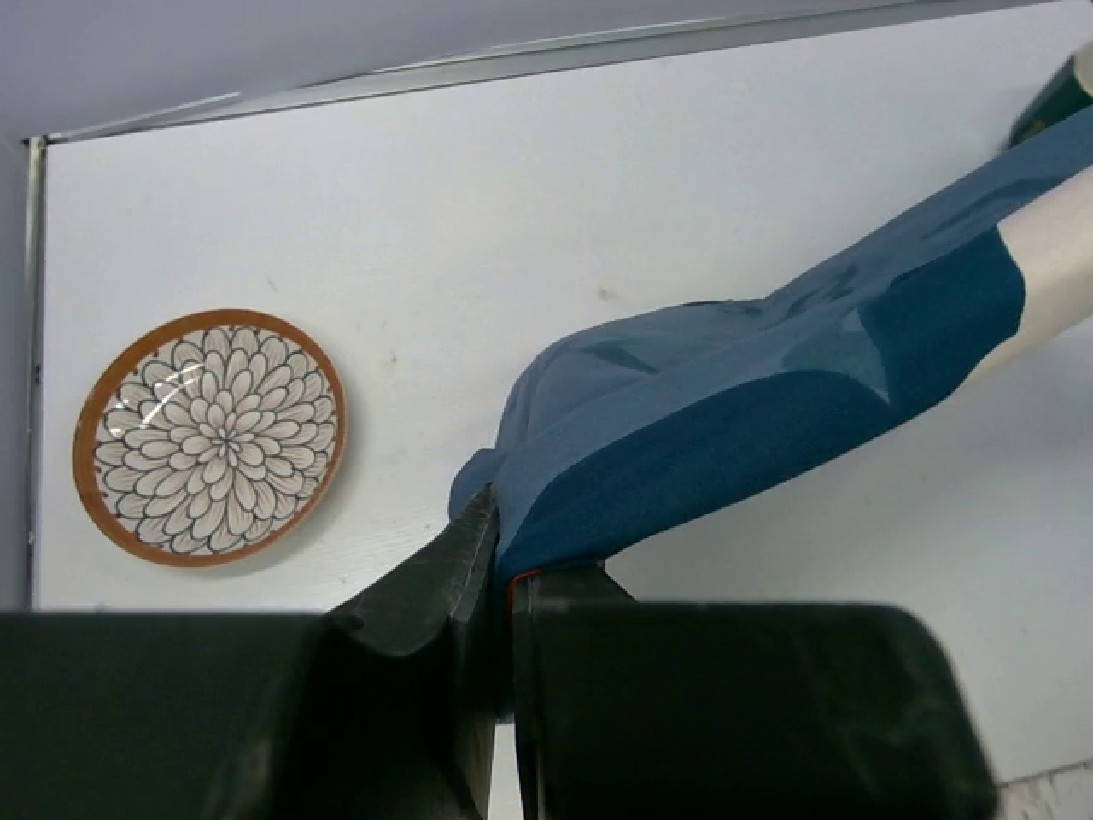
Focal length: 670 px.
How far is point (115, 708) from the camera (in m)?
0.031
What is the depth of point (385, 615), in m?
0.075
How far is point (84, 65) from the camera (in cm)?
59.7
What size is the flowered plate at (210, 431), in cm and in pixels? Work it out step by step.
Physical size: about 20.2 cm
Opposite edges: (83, 502), (335, 376)
Size in pixels = sqrt((335 - 83)^2 + (502 - 376)^2) = 282 px
